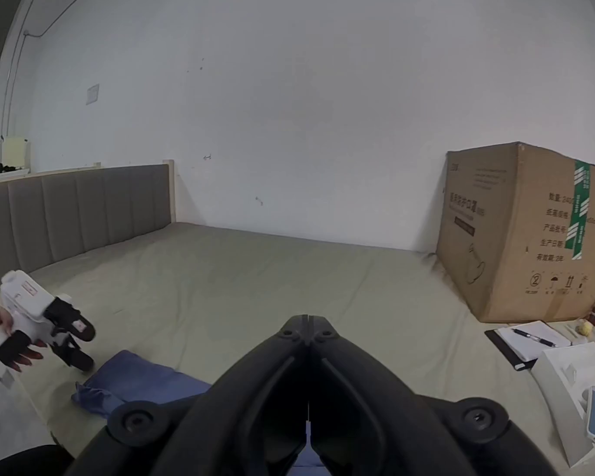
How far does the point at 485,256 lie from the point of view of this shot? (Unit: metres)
It's roughly 0.585m from the lens.
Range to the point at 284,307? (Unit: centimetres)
About 64.1cm.
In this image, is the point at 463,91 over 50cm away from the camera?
yep
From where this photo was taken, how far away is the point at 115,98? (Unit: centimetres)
It's about 136.8cm away.
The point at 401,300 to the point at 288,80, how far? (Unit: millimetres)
I'd say 1106mm.
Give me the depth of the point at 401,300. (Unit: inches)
Close to 26.9in.
